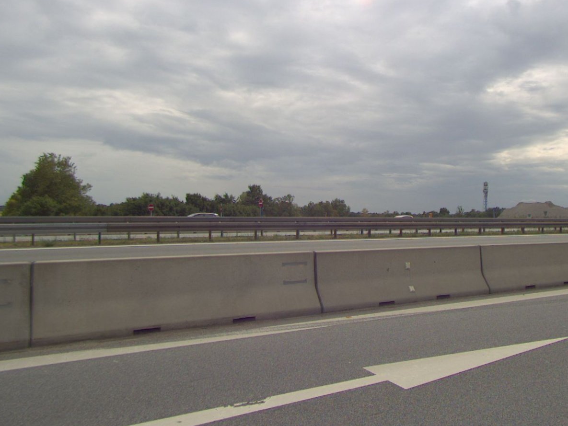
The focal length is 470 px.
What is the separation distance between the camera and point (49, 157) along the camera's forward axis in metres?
64.8

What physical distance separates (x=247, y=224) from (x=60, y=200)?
47875 millimetres

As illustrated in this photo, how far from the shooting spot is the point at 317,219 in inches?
823

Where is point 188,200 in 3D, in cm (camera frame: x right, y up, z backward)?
(-1255, 169, -6373)

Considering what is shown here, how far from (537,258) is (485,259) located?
1561mm

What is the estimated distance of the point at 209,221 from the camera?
18.6 metres

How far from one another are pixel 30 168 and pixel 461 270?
69.9 meters

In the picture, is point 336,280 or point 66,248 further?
point 66,248

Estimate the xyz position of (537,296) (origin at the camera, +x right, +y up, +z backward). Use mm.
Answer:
(4195, -1327, -7591)

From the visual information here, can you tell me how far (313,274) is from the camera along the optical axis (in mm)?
6773

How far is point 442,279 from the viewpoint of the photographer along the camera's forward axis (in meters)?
7.89

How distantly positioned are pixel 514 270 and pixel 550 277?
3.33ft

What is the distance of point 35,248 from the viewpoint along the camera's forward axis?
1376 cm

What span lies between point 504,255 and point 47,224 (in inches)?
550

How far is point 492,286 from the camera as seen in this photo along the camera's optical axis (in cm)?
829

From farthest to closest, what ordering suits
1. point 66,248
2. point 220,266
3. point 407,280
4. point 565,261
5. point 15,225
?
point 15,225 → point 66,248 → point 565,261 → point 407,280 → point 220,266

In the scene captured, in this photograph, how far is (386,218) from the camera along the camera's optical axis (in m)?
22.9

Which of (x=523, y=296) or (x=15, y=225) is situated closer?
(x=523, y=296)

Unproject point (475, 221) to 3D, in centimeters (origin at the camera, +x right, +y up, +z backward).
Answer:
(1077, -48, -2590)

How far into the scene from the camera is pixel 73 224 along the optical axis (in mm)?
16347

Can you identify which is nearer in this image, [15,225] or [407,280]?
[407,280]

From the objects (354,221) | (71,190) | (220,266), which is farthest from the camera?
(71,190)

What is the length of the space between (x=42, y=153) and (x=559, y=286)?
223 ft
